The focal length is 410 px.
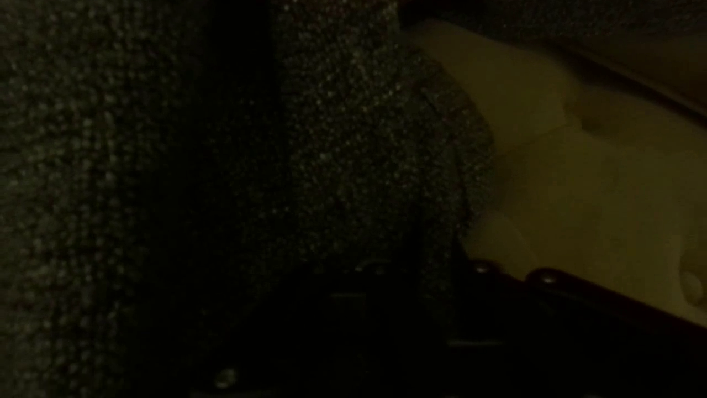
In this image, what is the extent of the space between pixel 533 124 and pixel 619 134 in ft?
0.23

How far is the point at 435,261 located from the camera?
13.1cm

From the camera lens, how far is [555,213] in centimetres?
22.8

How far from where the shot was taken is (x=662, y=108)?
0.931 feet

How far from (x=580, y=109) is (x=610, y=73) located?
0.04 metres

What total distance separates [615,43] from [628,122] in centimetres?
5.4

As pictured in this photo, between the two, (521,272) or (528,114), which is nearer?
(521,272)

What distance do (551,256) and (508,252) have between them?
0.03 m

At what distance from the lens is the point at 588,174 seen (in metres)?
0.24

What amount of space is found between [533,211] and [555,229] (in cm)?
1.5

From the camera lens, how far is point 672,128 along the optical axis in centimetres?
28.0

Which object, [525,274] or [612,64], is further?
[612,64]

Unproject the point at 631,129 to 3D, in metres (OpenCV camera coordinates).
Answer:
(0.187, -0.048, 0.275)

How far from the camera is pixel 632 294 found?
0.728 feet

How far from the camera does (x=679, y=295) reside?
0.23m

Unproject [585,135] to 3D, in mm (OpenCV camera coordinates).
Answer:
(147, -42, 259)

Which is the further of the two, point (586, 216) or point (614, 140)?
point (614, 140)

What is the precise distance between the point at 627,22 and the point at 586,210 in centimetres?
11.5

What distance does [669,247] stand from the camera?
240 millimetres

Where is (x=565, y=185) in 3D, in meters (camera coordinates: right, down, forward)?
(0.123, -0.009, 0.237)

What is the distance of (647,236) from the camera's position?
0.24 metres
